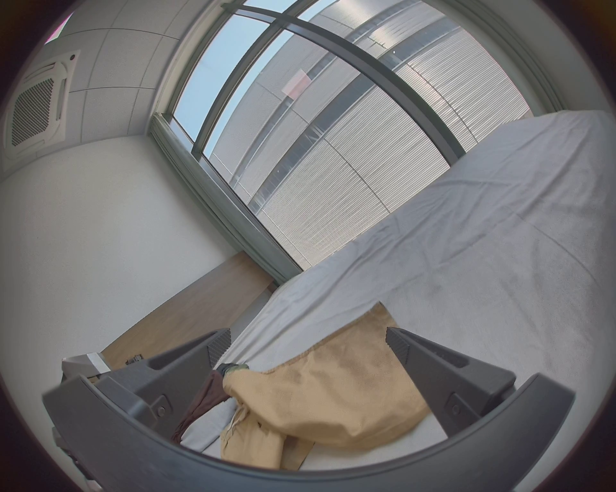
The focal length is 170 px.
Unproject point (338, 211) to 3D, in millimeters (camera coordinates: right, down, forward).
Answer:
(216, -239, 1140)

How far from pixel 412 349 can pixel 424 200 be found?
72.7cm

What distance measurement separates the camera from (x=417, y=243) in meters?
0.41

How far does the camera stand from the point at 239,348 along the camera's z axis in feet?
2.45

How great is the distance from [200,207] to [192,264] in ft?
2.04

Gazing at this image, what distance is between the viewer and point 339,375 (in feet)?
0.80

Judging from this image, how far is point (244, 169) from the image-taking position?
1305 mm

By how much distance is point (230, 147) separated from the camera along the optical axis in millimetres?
1275

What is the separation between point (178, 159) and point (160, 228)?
74.3 centimetres

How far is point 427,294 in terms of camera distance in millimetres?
250

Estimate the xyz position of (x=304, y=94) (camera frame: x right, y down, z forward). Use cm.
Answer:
(-1.9, -104.6, 89.8)

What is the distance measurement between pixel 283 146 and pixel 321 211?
561mm

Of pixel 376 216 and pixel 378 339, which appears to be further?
pixel 376 216

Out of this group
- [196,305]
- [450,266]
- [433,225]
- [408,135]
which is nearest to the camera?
[450,266]

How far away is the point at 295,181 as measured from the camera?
1178mm

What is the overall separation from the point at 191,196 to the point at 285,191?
1.01 m

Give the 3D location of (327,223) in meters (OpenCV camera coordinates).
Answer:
(0.142, -0.166, 1.204)

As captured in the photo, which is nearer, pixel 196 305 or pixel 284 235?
pixel 196 305

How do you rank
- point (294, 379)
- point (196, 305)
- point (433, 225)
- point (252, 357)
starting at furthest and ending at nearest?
point (196, 305), point (252, 357), point (433, 225), point (294, 379)

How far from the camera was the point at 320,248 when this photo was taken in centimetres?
129.8

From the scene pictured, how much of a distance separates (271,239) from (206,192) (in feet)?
2.39

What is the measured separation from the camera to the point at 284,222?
4.404 feet

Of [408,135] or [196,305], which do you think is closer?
[408,135]
